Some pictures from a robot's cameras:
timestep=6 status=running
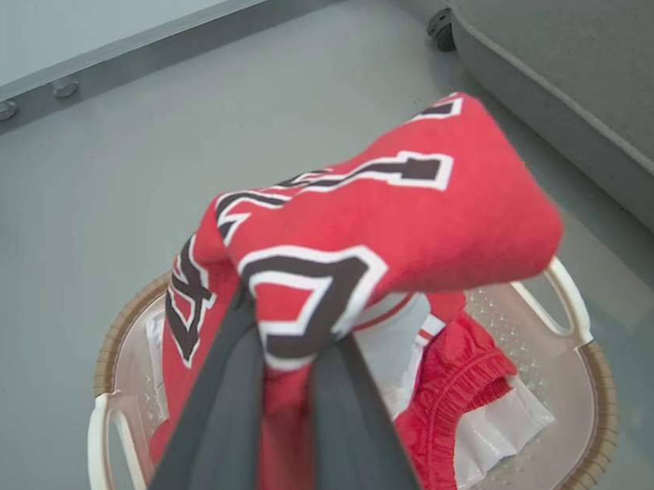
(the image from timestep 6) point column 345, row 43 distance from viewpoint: 60.8 cm
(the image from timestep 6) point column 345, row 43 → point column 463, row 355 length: 52.0 cm
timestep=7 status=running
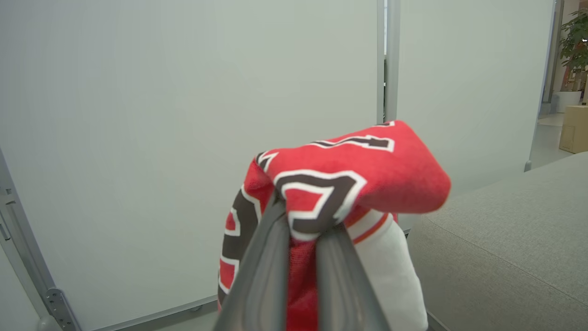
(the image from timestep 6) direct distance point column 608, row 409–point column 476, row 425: 9.0 cm
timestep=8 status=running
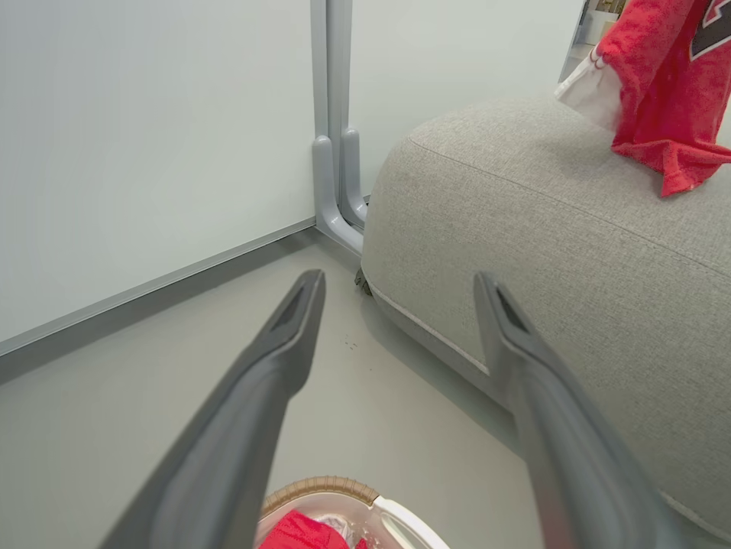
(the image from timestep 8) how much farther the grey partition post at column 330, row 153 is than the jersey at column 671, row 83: 38.7 cm
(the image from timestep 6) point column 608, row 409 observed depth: 24.4 cm
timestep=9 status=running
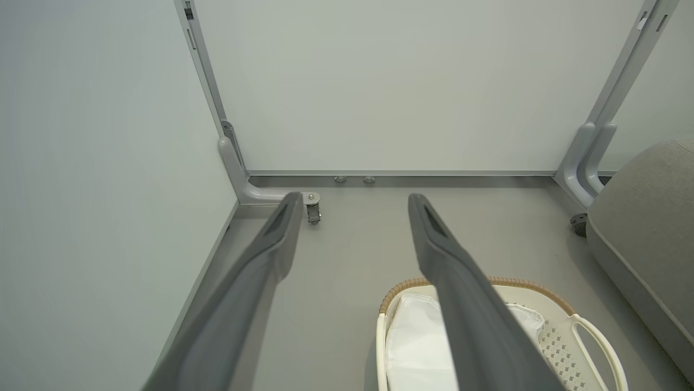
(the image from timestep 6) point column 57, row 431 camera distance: 34.3 cm
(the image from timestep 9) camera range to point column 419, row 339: 43.7 cm
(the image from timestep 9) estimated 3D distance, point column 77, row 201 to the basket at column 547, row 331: 66.2 cm
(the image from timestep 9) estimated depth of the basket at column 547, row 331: 41.0 cm
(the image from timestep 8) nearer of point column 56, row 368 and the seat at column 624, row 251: the seat at column 624, row 251
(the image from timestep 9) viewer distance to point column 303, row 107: 66.1 cm
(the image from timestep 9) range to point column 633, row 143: 72.3 cm
